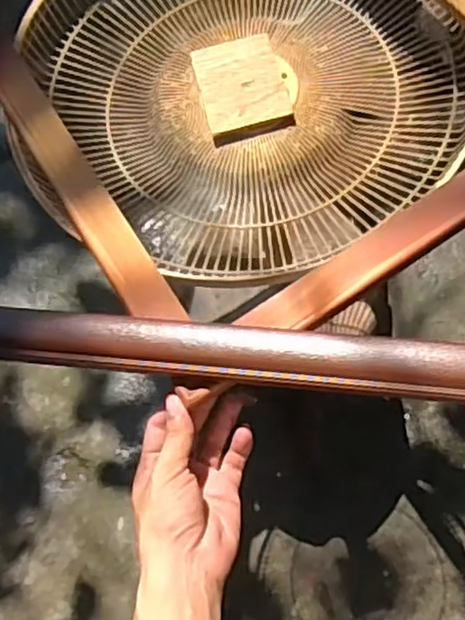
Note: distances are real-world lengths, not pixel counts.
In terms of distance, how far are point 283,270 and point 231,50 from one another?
0.242 metres

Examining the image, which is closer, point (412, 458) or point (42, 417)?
point (412, 458)

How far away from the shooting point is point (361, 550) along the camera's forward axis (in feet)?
4.332

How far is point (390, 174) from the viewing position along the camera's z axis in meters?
0.616

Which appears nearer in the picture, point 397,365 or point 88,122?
point 397,365

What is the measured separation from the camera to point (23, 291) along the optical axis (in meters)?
1.609

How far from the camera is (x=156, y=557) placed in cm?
45.6

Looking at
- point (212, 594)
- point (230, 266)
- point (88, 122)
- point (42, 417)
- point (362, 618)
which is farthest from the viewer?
point (42, 417)

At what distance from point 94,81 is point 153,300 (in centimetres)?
29.7

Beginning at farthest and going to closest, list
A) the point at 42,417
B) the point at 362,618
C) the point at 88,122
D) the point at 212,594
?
the point at 42,417
the point at 362,618
the point at 88,122
the point at 212,594

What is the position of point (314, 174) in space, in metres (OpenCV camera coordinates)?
(0.076, -0.125, 0.631)

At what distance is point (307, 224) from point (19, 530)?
3.522ft

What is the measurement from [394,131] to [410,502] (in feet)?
2.982

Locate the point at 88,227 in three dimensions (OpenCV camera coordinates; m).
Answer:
(-0.114, -0.066, 0.560)

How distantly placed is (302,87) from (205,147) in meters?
0.112

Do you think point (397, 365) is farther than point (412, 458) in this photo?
No

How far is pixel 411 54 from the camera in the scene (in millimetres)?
661

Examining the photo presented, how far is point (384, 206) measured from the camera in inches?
23.88

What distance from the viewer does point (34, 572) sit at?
4.546ft

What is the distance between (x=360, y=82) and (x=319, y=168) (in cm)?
10.1

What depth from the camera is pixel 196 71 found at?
0.670 m

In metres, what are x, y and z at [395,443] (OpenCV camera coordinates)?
(0.327, 0.266, 1.378)

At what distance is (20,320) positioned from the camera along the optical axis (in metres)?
0.545
